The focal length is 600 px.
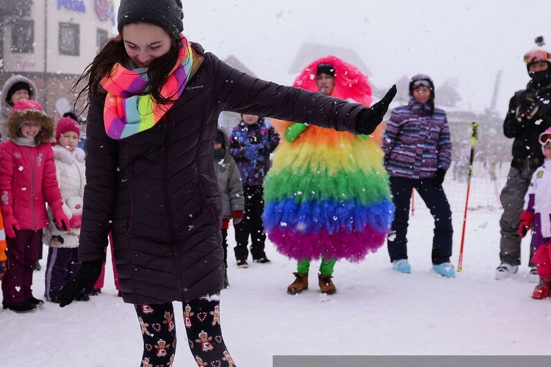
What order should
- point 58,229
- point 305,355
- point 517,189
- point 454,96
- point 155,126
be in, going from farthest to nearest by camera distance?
point 454,96
point 517,189
point 58,229
point 305,355
point 155,126

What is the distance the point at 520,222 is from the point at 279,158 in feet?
8.51

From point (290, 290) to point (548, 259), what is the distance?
2.39 m

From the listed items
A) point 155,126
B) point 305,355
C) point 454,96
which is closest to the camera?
point 155,126

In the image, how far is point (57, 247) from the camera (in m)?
5.30

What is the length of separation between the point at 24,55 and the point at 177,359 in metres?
31.9

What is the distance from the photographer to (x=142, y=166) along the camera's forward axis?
2.30m

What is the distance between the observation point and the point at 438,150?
22.0 ft

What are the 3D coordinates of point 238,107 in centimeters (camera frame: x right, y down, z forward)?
(-15, -30, 238)

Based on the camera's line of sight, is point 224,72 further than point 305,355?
No

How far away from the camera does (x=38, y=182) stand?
16.5ft

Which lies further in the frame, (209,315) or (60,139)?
(60,139)

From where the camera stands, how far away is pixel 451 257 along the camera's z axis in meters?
7.54

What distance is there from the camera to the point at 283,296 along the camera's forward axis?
558 centimetres

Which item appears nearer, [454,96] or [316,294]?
[316,294]

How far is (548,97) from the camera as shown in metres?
6.16

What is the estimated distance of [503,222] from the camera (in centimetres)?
640

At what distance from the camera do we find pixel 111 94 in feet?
7.54

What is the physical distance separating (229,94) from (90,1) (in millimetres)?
33413

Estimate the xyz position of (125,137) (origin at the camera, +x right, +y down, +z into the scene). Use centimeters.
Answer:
(-57, -17, 225)

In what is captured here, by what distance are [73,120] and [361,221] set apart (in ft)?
9.50

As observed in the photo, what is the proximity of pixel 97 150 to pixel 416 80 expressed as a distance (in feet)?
16.7

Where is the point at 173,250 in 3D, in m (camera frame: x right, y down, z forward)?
(-0.39, 0.26, 2.29)
